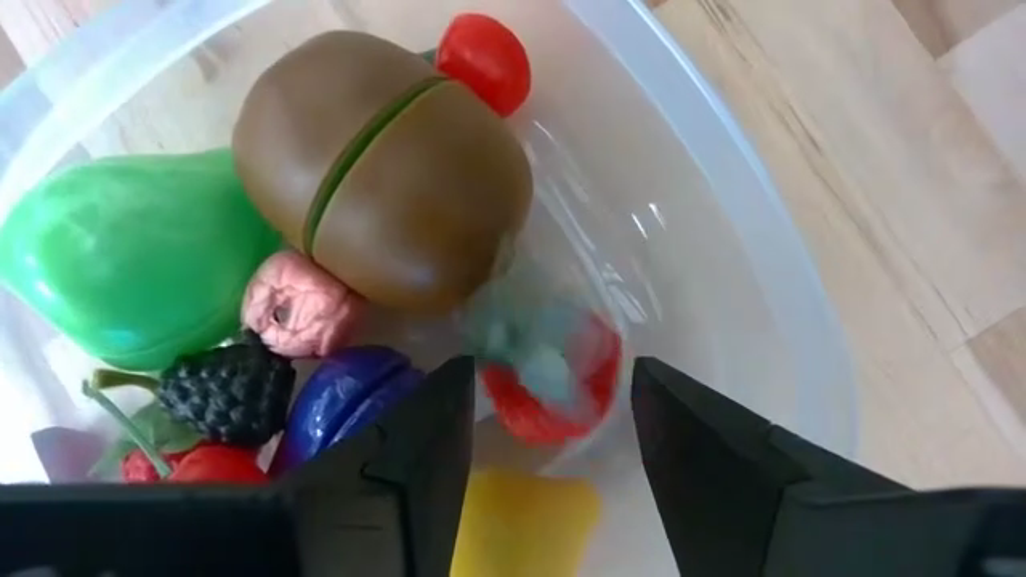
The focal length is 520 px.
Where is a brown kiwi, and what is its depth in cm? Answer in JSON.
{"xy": [385, 169], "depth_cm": 9.8}
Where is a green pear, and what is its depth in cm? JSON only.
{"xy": [119, 255], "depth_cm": 10.2}
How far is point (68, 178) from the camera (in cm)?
10.3
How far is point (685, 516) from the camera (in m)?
0.08
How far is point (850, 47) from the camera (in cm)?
14.0
